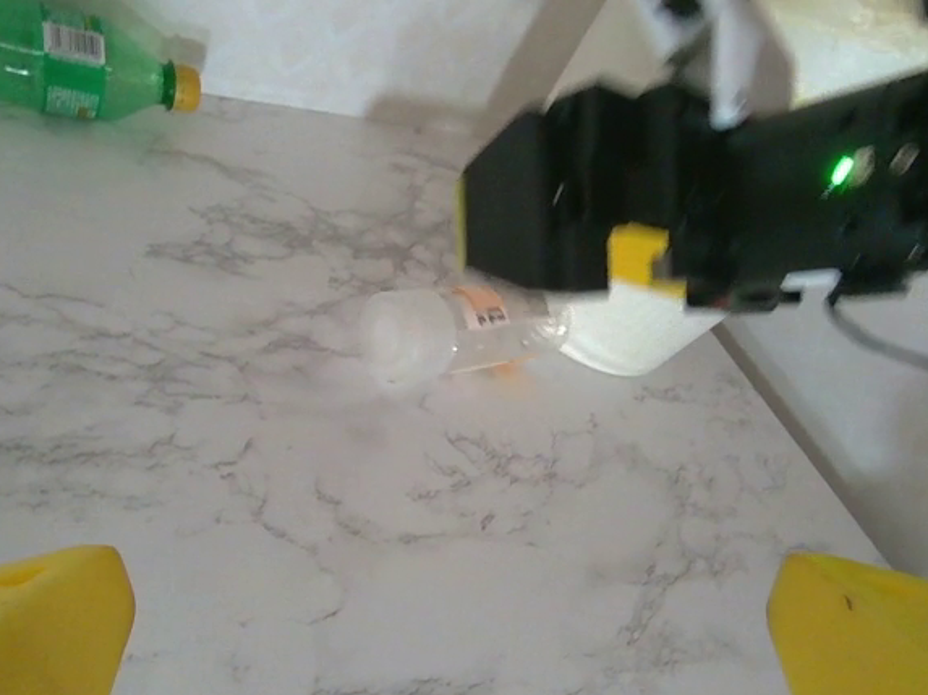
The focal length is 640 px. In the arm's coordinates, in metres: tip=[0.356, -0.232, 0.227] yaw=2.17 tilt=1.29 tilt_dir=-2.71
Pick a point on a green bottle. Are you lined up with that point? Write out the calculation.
Green bottle: at (57, 73)
Spot straight below the gripper: below the image
Offset right in the image ~ -0.175 m
Offset up in the image ~ 0.338 m
Image right, in the arm's axes = (cos(yaw), sin(yaw)) = (cos(2.17), sin(2.17)) = (-0.564, 0.826)
Image up, in the arm's axes = (-sin(yaw), cos(yaw)) = (-0.826, -0.564)
Move = offset right * image right + offset up * image up = -0.175 * (-0.564, 0.826) + 0.338 * (-0.826, -0.564) = (-0.180, -0.335) m
New position = tip + move = (0.356, -0.232) + (-0.180, -0.335) = (0.176, -0.567) m
Distance to move = sqrt((-0.180)**2 + (-0.335)**2) = 0.380 m
Lined up (within 0.02 m)? 0.380 >= 0.02, so no
